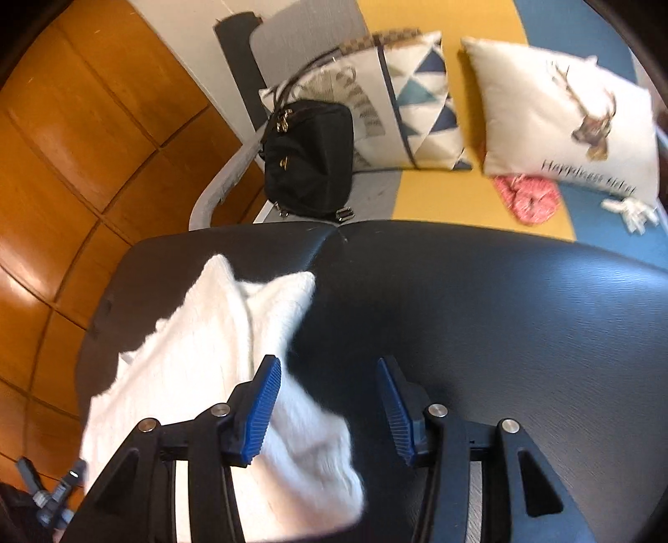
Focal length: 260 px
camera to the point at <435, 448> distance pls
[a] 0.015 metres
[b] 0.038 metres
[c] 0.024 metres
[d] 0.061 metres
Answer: [d] 0.061 metres
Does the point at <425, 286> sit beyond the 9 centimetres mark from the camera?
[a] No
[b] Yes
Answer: [b] Yes
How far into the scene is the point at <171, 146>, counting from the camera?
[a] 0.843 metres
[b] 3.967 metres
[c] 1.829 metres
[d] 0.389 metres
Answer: [a] 0.843 metres
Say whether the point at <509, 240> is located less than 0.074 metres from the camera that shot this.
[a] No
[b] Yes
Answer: [a] No
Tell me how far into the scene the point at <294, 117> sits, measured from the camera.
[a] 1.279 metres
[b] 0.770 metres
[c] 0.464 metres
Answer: [c] 0.464 metres
